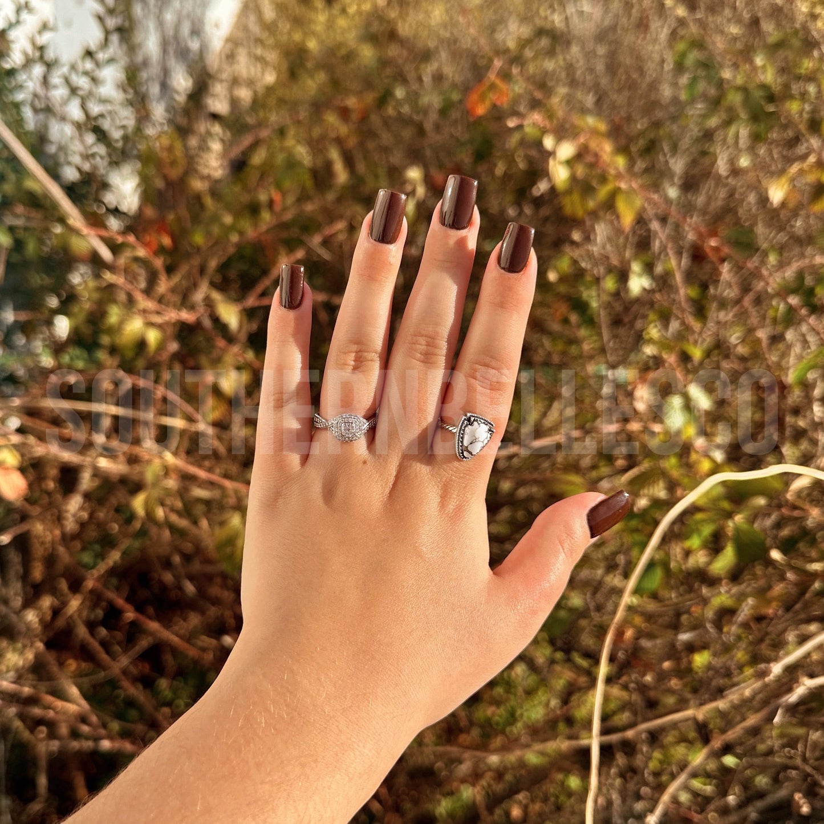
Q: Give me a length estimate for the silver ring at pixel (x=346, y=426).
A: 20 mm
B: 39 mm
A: A
